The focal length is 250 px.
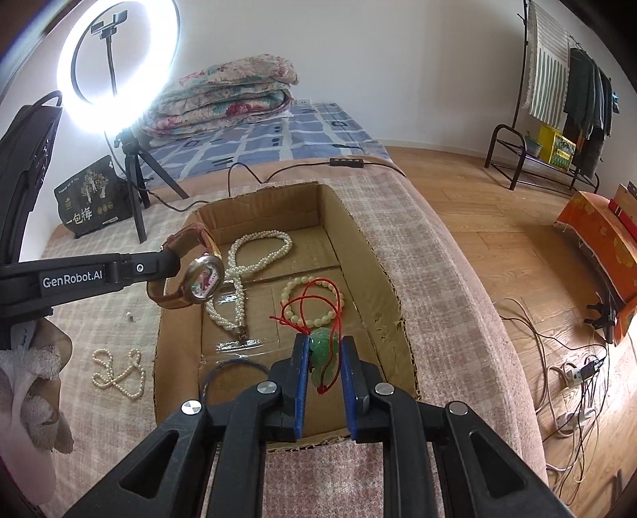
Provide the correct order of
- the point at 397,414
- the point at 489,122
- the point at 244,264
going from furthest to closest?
1. the point at 489,122
2. the point at 244,264
3. the point at 397,414

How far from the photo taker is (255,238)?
0.30 m

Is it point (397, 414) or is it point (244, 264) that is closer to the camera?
point (397, 414)

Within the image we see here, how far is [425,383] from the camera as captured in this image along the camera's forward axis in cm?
18.0

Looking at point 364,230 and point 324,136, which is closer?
point 364,230

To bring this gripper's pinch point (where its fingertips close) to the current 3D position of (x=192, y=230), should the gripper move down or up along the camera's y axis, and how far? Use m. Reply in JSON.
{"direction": "up", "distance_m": 0.068}

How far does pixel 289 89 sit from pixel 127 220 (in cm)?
84.2

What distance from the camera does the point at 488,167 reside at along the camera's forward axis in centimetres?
135.3

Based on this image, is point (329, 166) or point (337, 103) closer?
point (329, 166)

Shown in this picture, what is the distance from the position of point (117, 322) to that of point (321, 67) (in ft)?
5.12

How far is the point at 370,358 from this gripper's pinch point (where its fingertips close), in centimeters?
7.9

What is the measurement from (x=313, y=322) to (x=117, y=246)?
39.6 centimetres

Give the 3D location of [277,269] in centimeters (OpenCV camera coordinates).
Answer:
(-4.7, -0.8, 26.4)

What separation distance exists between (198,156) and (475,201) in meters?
1.22

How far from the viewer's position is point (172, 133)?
32.33 inches

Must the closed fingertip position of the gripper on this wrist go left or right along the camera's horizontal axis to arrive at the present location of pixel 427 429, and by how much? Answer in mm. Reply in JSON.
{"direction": "right", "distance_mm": 32}

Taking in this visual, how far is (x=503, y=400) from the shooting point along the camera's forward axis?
0.15 meters

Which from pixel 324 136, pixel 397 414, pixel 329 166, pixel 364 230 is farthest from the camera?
pixel 324 136

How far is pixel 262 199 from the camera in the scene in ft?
0.92

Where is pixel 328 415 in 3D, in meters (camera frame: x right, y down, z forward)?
(0.006, 0.104, 0.163)

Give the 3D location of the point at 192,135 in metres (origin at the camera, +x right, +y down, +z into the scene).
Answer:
(-0.580, -0.639, 0.860)

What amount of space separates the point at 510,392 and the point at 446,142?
1849 millimetres

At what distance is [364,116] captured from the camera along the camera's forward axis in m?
1.32

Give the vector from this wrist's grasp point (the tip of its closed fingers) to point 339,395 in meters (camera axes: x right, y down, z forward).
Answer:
(0.013, 0.055, 0.043)

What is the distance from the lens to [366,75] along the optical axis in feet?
3.60

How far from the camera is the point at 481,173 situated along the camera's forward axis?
1256mm

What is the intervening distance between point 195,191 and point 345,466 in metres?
0.50
